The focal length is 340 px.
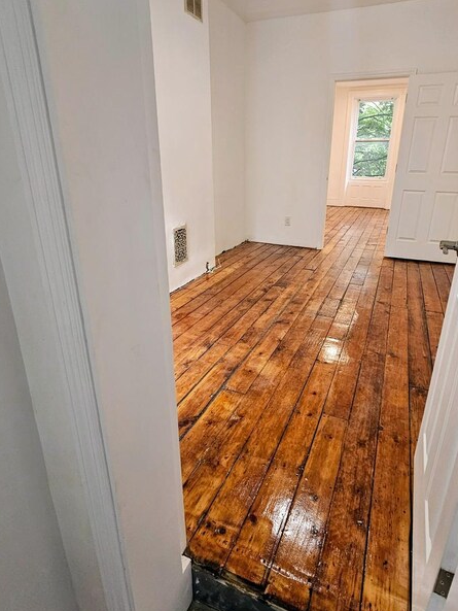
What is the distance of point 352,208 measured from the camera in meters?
7.54

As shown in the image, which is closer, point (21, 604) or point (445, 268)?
point (21, 604)

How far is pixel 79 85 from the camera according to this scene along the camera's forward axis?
0.50 meters

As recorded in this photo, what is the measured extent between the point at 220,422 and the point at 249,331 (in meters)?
0.92

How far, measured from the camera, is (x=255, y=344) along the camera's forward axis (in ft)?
7.51

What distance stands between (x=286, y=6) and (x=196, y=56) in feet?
4.89

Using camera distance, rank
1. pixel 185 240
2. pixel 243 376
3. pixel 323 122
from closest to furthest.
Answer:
pixel 243 376 → pixel 185 240 → pixel 323 122

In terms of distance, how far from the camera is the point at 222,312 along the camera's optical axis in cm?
276

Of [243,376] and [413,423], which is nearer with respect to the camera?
[413,423]

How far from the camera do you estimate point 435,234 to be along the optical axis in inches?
150

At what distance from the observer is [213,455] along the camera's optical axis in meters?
1.47

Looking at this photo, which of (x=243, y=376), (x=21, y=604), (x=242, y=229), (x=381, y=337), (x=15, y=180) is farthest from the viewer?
(x=242, y=229)

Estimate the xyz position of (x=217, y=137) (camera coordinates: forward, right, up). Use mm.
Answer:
(3785, -117, 1895)

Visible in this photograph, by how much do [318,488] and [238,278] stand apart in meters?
2.39

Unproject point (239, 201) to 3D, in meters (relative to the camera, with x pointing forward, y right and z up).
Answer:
(4.52, 0.15, 1.40)

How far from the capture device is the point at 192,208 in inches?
129

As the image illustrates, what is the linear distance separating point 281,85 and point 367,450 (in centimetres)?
416

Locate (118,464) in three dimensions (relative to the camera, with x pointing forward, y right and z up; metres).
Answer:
(0.70, -0.21, -0.31)

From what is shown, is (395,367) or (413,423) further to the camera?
(395,367)

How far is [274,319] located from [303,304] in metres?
0.39

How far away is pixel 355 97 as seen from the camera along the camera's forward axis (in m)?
6.78

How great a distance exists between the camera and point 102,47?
0.53 meters

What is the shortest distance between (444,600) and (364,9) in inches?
186
